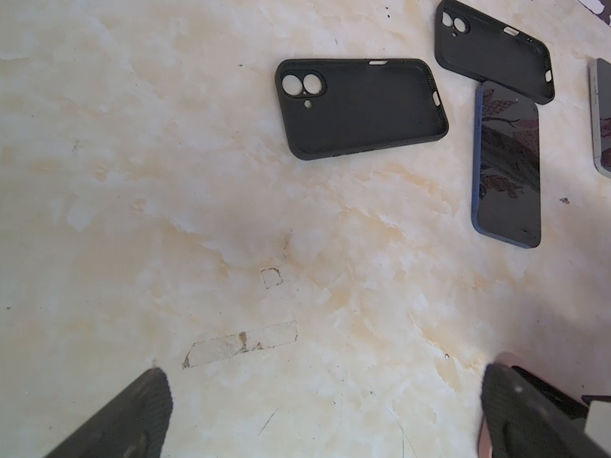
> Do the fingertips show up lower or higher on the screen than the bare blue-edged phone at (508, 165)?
lower
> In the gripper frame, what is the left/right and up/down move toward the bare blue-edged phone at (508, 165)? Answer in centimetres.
right: 17.5 centimeters, down: 2.2 centimeters
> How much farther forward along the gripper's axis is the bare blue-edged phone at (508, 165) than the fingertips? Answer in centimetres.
22.5 centimeters
